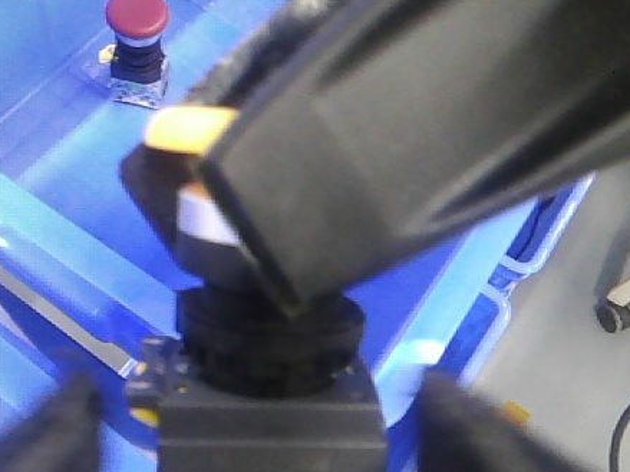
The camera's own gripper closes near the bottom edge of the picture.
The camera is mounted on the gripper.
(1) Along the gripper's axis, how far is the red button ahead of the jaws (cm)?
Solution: 35.3 centimeters
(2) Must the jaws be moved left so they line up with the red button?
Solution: yes
